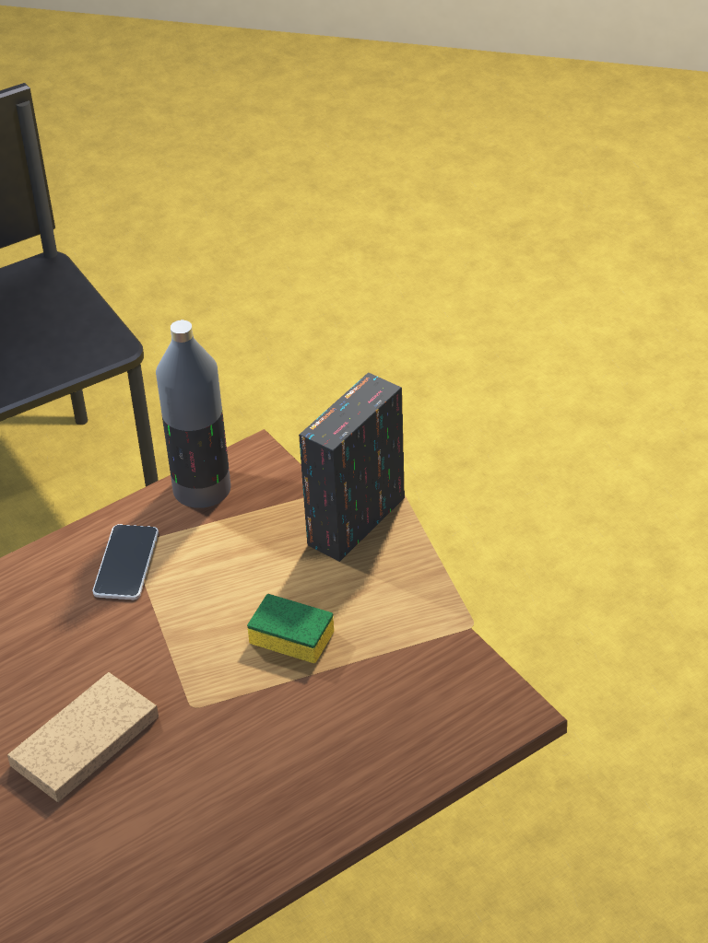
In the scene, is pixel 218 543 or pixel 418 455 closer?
pixel 218 543

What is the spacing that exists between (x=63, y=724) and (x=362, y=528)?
0.530 meters

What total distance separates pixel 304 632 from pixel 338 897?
2.710ft

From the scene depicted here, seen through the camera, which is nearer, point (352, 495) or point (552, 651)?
point (352, 495)

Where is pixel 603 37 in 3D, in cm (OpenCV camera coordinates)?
(69.1, -120.5, 503.7)

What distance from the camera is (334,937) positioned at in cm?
306.5

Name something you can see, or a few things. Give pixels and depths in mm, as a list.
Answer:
- phone (125,562): 2628 mm

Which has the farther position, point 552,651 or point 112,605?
point 552,651

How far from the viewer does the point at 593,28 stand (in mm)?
5026

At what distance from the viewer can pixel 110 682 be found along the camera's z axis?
96.10 inches

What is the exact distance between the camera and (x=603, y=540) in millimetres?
3724

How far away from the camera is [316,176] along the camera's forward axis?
4726 mm

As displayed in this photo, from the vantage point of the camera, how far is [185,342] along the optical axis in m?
2.537

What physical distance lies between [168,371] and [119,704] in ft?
1.560

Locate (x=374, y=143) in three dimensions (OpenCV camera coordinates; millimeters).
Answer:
(55, -874, 4830)

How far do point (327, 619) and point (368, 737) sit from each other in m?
0.188

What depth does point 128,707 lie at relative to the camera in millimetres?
2408

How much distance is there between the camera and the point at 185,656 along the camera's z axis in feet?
8.212
